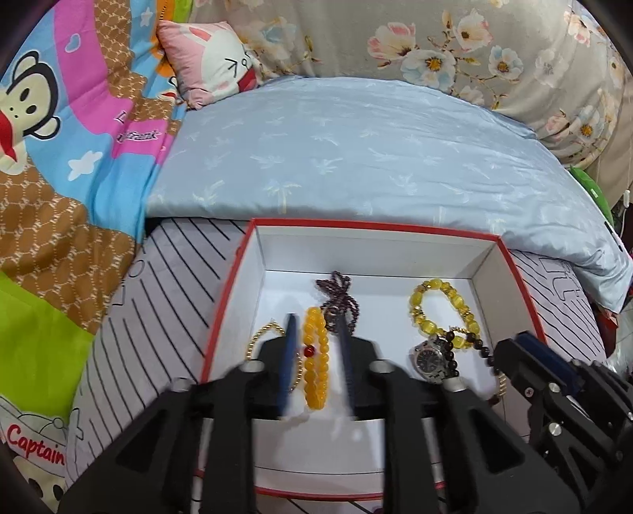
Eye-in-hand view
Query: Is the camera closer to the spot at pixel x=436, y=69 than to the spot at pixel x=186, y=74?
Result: no
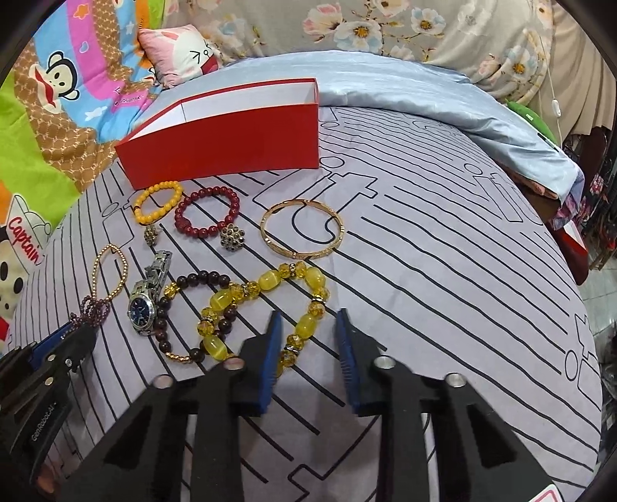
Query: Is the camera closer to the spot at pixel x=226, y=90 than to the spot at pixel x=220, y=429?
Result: no
